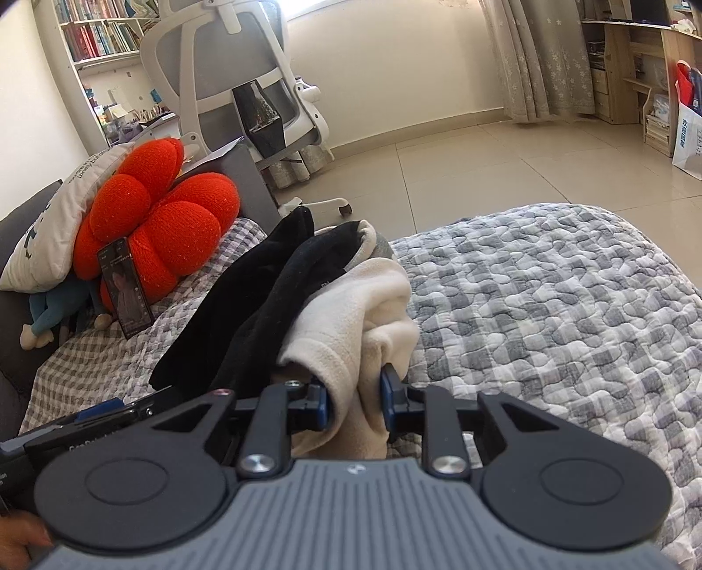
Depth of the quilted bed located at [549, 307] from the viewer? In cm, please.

23.1 cm

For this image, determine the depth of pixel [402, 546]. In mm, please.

36 mm

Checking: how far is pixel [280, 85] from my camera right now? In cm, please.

91.7 cm

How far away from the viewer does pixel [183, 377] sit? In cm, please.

23.3 cm

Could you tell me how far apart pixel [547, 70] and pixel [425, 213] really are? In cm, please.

138.5 cm

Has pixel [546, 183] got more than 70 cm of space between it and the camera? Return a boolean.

true

